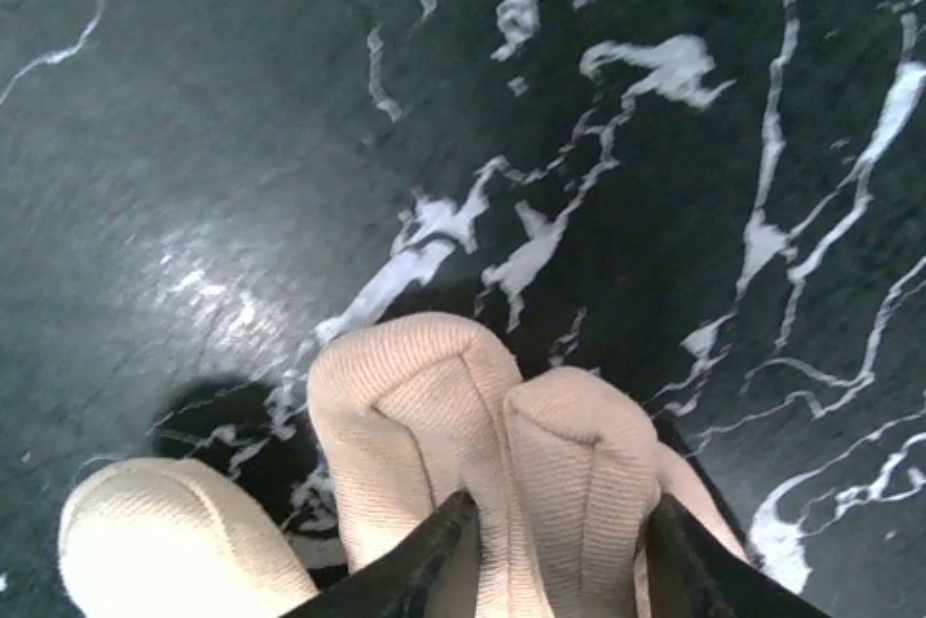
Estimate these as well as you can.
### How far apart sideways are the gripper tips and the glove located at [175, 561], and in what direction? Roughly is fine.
From here, 7 cm to the left.

